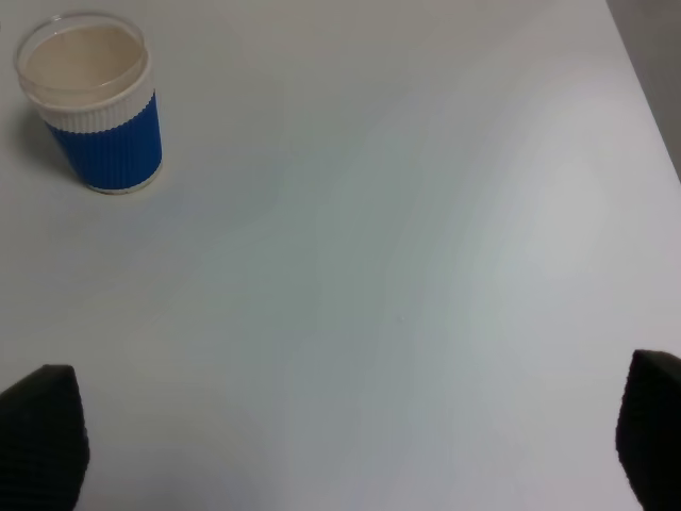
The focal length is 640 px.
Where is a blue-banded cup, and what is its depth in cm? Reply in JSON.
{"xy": [99, 106], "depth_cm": 36.4}
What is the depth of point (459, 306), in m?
0.393
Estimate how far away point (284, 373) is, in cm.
36.2
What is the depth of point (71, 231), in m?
0.415
